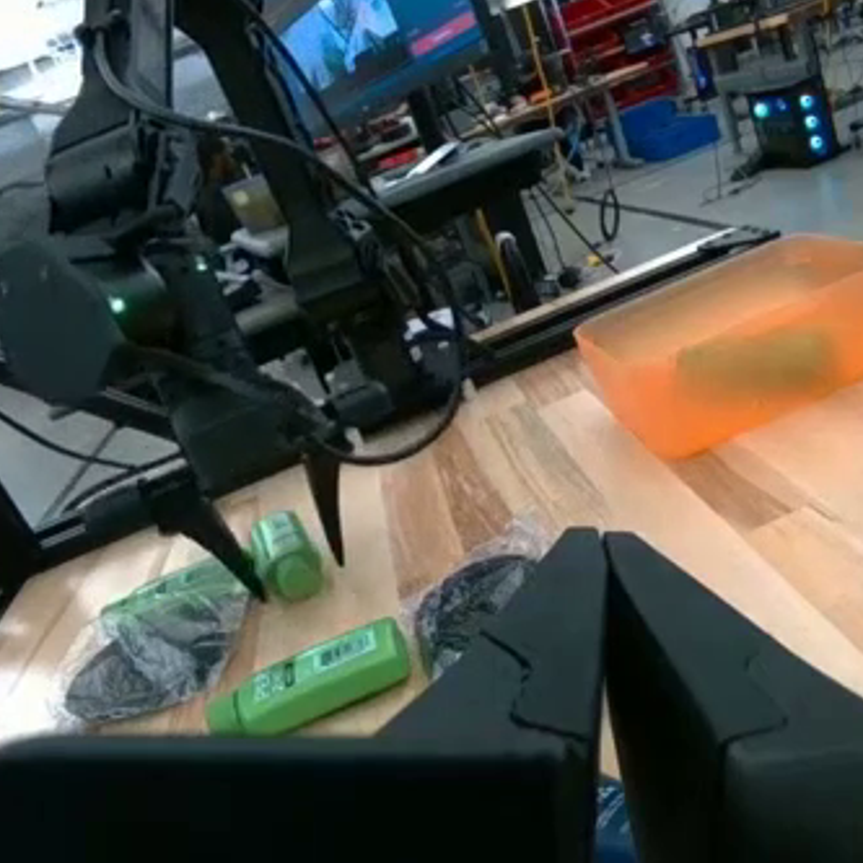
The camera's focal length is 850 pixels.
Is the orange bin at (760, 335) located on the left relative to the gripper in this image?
no
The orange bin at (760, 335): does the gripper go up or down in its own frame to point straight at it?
down
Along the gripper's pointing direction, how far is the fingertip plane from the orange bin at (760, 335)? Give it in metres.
0.363
